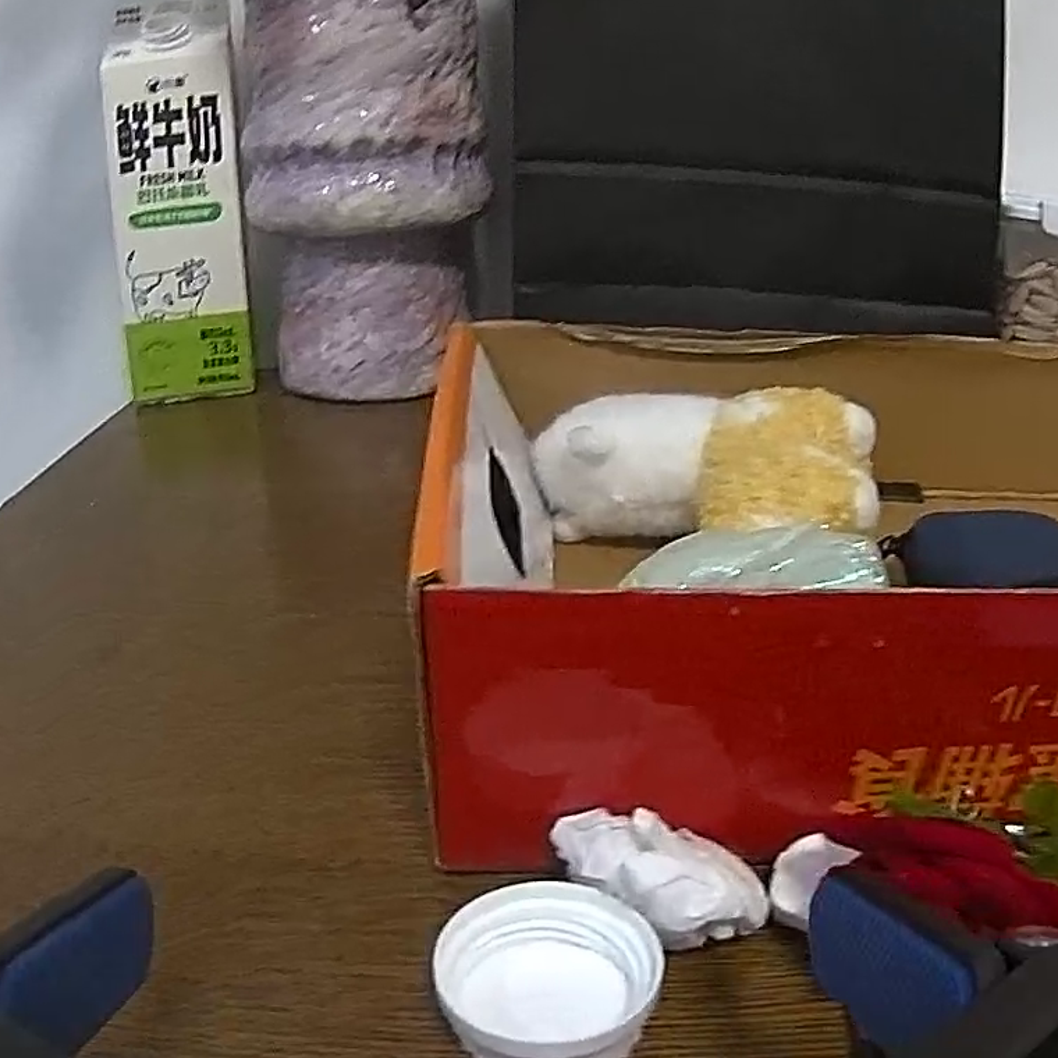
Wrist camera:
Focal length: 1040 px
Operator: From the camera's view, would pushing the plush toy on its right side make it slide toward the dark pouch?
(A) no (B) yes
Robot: A
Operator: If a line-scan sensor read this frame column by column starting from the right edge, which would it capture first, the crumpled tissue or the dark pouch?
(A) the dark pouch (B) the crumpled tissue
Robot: A
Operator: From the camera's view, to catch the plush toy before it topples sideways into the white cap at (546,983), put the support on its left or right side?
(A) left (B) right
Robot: A
